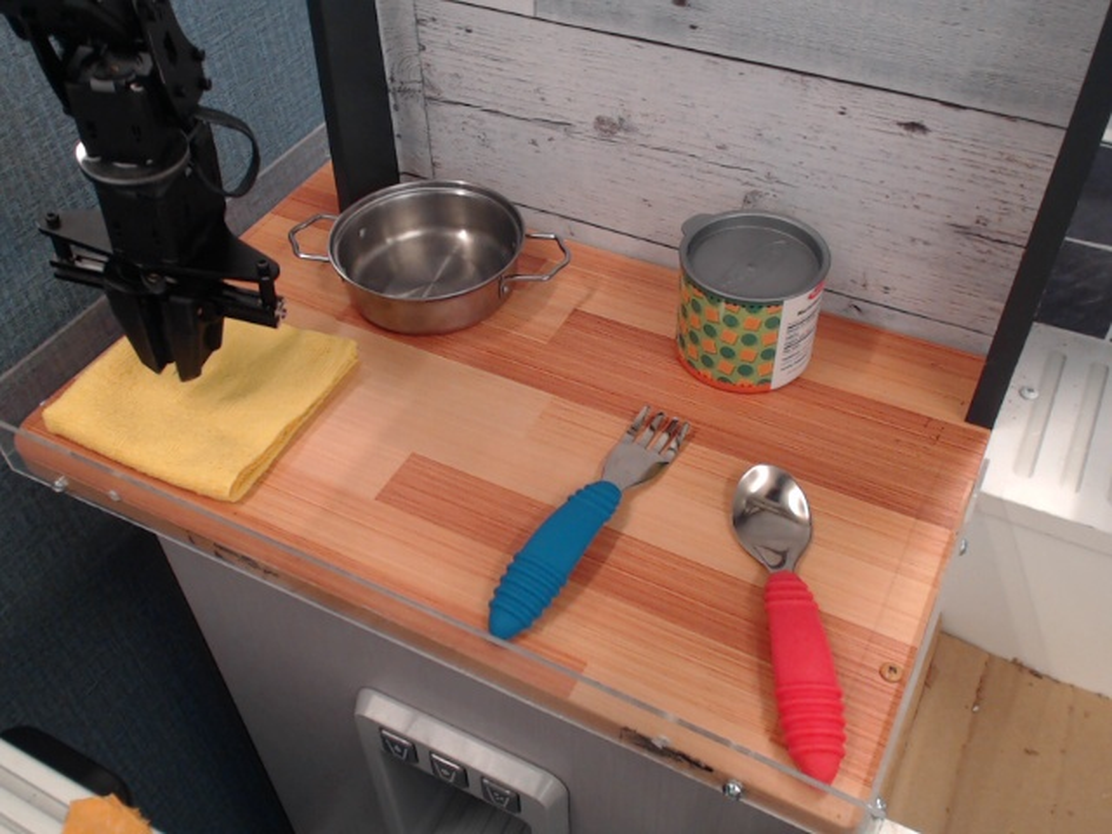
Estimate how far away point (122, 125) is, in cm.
37.9
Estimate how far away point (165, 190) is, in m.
0.403
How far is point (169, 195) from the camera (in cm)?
40.6
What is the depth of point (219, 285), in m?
0.446
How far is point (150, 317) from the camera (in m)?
0.457
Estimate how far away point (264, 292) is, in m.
0.436
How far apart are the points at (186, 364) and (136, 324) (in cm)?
2.7
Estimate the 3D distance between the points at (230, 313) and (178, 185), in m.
0.059
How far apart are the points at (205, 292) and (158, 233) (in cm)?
3.6
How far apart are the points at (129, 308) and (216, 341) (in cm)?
4.7
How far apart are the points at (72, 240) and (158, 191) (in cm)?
6.0
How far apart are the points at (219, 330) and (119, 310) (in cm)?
4.6
